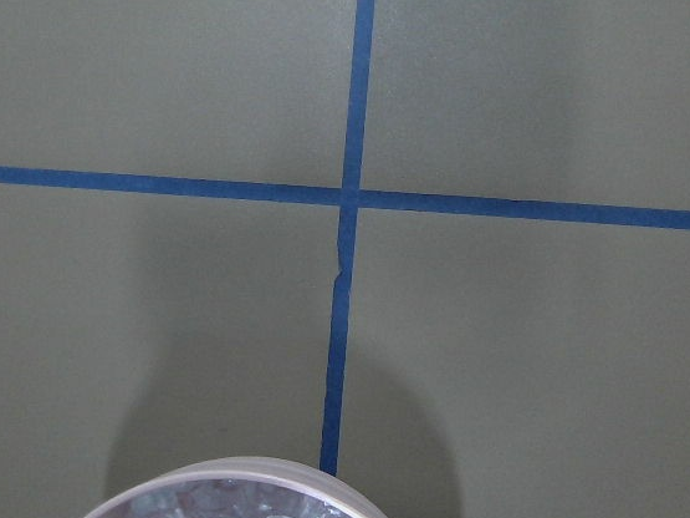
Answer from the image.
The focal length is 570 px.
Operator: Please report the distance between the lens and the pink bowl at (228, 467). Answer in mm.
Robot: 246 mm
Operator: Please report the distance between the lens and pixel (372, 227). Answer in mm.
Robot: 327 mm
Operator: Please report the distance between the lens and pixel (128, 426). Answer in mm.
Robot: 338 mm
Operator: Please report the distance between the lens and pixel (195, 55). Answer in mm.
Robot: 331 mm
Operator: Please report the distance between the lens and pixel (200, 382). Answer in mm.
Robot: 335 mm
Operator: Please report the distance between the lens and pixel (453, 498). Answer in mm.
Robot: 327 mm
